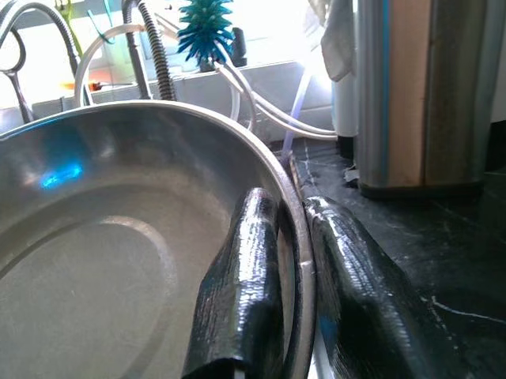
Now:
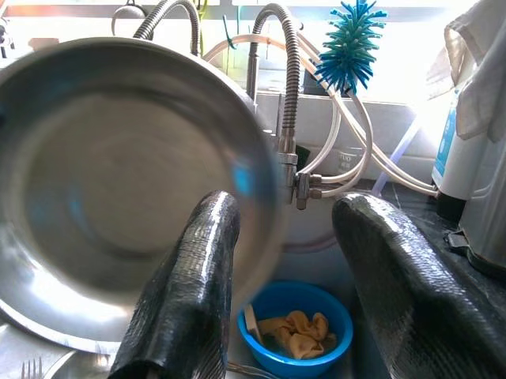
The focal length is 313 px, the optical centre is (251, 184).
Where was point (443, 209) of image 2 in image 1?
[343, 150]
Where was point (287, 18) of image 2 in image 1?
[142, 1]
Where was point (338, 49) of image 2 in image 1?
[194, 21]
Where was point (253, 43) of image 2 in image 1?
[128, 34]
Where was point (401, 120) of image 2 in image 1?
[294, 76]
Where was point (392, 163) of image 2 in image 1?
[294, 120]
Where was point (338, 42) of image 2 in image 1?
[190, 14]
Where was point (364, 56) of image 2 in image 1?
[219, 23]
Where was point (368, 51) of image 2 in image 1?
[222, 17]
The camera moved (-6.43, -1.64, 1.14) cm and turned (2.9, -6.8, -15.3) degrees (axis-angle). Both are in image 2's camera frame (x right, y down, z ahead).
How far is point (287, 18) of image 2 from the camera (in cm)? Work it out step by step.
Same point in image 1: (142, 1)
Lens distortion: small
Without the rotation = (142, 1) rotated by (-2.9, 6.8, 15.3) degrees = (231, 9)
Disparity in x = 231 - 287 = -56 px
Pixels from centre = 231 - 251 = -20 px
Depth = (focal length * move right - pixels from centre * move ahead) / disparity = (313 * (-6.43) - (-20) * 1.14) / (-56) = (-2012.59 - (-22.8)) / (-56) = -1989.79 / (-56) = 35.5 cm
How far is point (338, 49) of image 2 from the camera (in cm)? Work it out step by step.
Same point in image 1: (194, 21)
Lens distortion: small
Without the rotation = (194, 21) rotated by (-2.9, 6.8, 15.3) degrees = (274, 37)
Disparity in x = 274 - 338 = -64 px
Pixels from centre = 274 - 251 = 23 px
Depth = (focal length * move right - pixels from centre * move ahead) / disparity = (313 * (-6.43) - 23 * 1.14) / (-64) = (-2012.59 - 26.22) / (-64) = -2038.81 / (-64) = 31.9 cm
